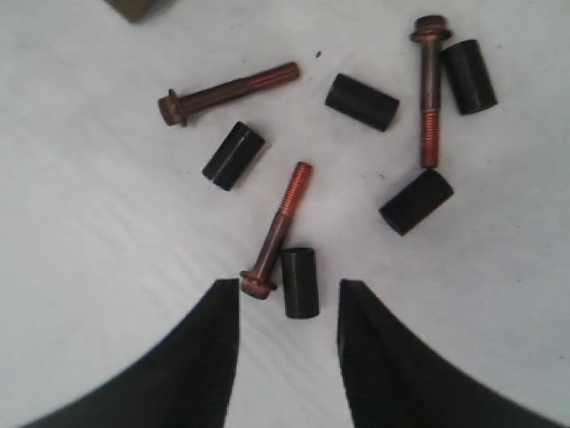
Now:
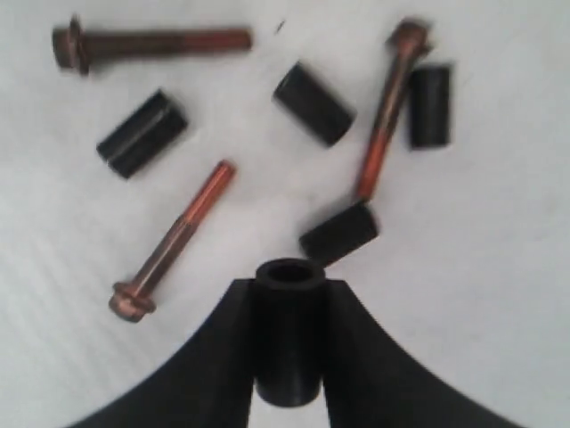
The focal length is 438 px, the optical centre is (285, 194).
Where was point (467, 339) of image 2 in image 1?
[508, 320]
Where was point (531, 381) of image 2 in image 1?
out of view
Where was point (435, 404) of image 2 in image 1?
on the gripper
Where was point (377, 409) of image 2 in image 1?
on the gripper
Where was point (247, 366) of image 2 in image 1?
on the gripper
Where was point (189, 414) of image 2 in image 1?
on the gripper
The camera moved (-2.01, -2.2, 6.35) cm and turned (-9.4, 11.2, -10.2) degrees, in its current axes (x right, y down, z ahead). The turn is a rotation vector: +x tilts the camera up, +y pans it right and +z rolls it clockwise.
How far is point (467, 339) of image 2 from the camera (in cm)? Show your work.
Match in image 1: (508, 320)
Lens distortion: small
With the camera's turn undone = (508, 320) rotated by (9.4, -11.2, 10.2) degrees = (387, 265)
Disparity in x = 387 − 467 = -80 px
Pixels from centre = 387 − 285 = 102 px
Depth = (focal length × move right − pixels from centre × move ahead) ÷ disparity = (438 × (-2.01) − 102 × 6.35) ÷ (-80) = (-880.38 − 647.7) ÷ (-80) = -1528.08 ÷ (-80) = 19.1 cm
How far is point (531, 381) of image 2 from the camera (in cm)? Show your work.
Match in image 1: out of view, so can't triangulate
Depth by eye ≈ 19.9 cm
